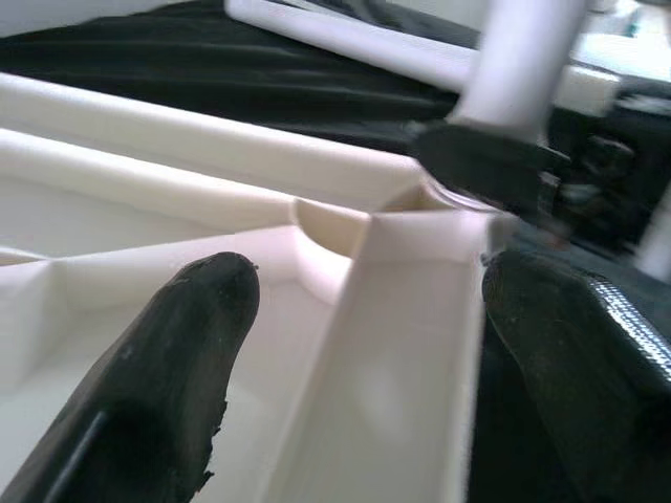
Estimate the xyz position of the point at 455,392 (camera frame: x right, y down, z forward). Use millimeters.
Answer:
(45, 56, 163)

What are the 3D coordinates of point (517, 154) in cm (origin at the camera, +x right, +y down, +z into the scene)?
(7.8, -4.1, 18.5)

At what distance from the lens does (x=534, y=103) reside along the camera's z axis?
0.19 m

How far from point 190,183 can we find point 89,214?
57mm

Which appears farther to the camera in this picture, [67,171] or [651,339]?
[67,171]

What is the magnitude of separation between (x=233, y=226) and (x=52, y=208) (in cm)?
9.8

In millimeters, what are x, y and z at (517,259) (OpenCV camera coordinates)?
(38, 2, 89)

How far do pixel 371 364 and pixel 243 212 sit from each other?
0.11 meters

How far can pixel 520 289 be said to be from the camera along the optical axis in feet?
0.28

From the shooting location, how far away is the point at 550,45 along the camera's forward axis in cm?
17.3

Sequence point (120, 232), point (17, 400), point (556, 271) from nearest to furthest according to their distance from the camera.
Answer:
1. point (556, 271)
2. point (17, 400)
3. point (120, 232)

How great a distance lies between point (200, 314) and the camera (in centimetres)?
7.1

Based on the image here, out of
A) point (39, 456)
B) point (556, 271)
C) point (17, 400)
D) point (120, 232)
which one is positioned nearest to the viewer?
point (39, 456)

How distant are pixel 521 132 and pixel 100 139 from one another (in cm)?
25.7

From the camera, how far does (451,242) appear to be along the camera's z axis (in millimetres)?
223

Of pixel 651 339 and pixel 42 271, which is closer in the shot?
pixel 651 339

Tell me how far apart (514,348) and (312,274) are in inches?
5.02

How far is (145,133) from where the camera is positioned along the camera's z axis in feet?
0.89

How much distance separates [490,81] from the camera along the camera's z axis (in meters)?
0.19

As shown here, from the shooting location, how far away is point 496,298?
0.317 feet

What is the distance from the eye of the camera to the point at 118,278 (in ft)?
0.62

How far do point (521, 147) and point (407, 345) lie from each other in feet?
0.33
